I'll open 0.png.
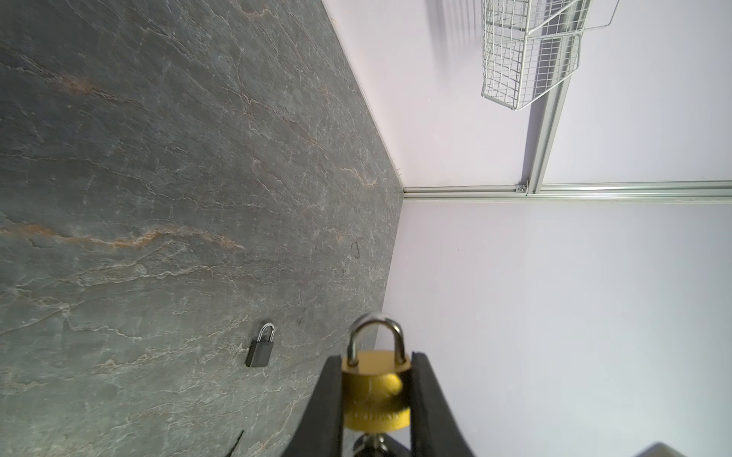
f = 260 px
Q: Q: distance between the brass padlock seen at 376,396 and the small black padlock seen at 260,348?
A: about 31.3 cm
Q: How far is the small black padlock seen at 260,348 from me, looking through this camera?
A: about 33.3 cm
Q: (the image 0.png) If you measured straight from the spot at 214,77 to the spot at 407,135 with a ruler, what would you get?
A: about 52.1 cm
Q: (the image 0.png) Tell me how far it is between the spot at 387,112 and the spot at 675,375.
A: about 82.1 cm
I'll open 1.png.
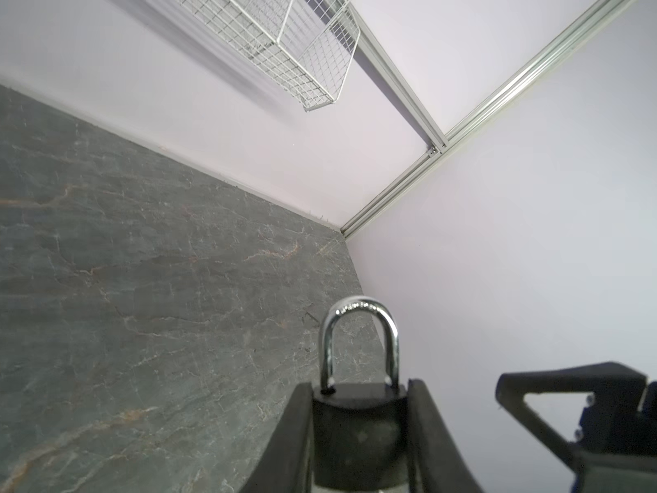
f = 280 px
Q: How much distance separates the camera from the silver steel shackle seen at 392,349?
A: about 9.1 cm
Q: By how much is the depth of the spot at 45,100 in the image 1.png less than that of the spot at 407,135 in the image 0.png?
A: 27.3 cm
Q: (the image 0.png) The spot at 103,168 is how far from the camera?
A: about 20.0 cm
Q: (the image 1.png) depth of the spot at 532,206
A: about 58.8 cm
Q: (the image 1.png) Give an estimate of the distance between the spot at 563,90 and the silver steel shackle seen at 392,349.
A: about 81.6 cm
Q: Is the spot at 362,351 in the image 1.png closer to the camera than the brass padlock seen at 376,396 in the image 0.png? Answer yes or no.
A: no
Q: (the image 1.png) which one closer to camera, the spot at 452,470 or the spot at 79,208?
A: the spot at 452,470
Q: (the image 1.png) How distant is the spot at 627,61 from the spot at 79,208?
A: about 100.9 cm
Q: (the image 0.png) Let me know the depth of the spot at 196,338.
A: about 26.8 cm
